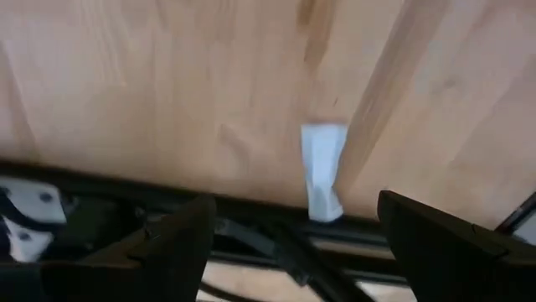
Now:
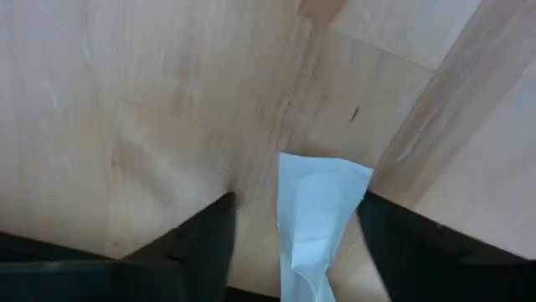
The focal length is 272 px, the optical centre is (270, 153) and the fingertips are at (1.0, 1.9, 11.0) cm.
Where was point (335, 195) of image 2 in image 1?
[331, 141]
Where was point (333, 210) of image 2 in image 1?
[331, 151]
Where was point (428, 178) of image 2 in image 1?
[377, 132]
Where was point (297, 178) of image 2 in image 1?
[311, 134]
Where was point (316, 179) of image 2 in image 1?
[320, 136]
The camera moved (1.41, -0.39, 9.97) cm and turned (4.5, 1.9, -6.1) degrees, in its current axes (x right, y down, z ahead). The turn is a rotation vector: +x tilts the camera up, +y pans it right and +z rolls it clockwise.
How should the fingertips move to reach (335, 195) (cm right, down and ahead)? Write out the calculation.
Match in image 1: (331, 141)
Lens distortion: small
Corrected for the turn = (331, 141) rotated by (-4.5, -1.9, 6.1) degrees = (321, 168)
Shift in y = 168 - 195 = -27 px
Pixels from centre = 168 - 153 = 15 px
Depth = (focal length × move down - pixels from centre × move ahead) / shift = (272 × (-0.39) - 15 × 9.97) / (-27) = (-106.08 - 149.55) / (-27) = -255.63 / (-27) = 9.5 cm
Right of the camera = (x - centre x) × depth / focal length = (335 - 270) × 9.5 / 272 = 2.3 cm
Down from the camera = (y - centre y) × depth / focal length = (195 - 153) × 9.5 / 272 = 1.5 cm
From the fingertips = (right, down, depth) - fingertips = (2.3, 1.5, 9.5) - (1.0, 1.9, 11.0) = (1.3, -0.4, -1.5) cm
Between the fingers? yes
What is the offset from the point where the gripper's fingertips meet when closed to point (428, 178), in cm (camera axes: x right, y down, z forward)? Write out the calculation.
Match in image 1: (377, 132)
Lens distortion: small
Corrected for the turn = (377, 132) rotated by (-4.5, -1.9, 6.1) degrees = (367, 164)
Shift in x = 367 - 428 = -61 px
Pixels from centre = 367 - 270 = 97 px
Depth = (focal length × move right - pixels from centre × move ahead) / shift = (272 × 1.41 - 97 × 9.97) / (-61) = (383.52 - 967.09) / (-61) = -583.57 / (-61) = 9.6 cm
Right of the camera = (x - centre x) × depth / focal length = (428 - 270) × 9.6 / 272 = 5.6 cm
Down from the camera = (y - centre y) × depth / focal length = (178 - 153) × 9.6 / 272 = 0.9 cm
From the fingertips = (right, down, depth) - fingertips = (5.6, 0.9, 9.6) - (1.0, 1.9, 11.0) = (4.6, -1.0, -1.4) cm
Between the fingers? maybe
